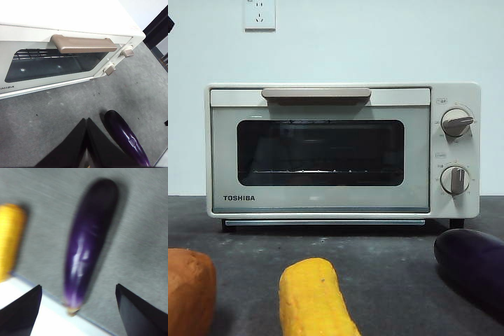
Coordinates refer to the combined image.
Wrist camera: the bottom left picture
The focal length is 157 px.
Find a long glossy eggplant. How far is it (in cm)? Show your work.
Pixel: (88, 243)
Opposite edges: (65, 300), (107, 178)
Size in pixels = √((107 - 65)² + (300 - 178)²) = 129 px
Real size ≈ 17.3 cm
Distance = focal length · real size / size in pixels = 157 · 17.3 / 129 = 21.1 cm
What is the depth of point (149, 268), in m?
0.21
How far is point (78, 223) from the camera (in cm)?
20.3
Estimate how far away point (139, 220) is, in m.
0.22
